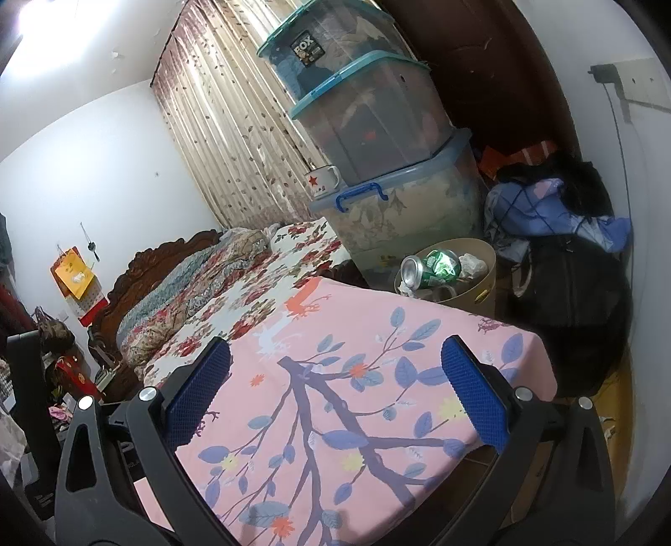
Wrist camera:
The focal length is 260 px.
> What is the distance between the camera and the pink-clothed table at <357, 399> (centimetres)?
29.4 centimetres
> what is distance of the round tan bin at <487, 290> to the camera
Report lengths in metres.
0.398 metres
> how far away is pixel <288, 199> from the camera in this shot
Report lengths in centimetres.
183.9 centimetres
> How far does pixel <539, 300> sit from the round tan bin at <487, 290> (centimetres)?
29.2 centimetres
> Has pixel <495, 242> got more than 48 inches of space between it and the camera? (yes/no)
no
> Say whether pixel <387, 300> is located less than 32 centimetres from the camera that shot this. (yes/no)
no
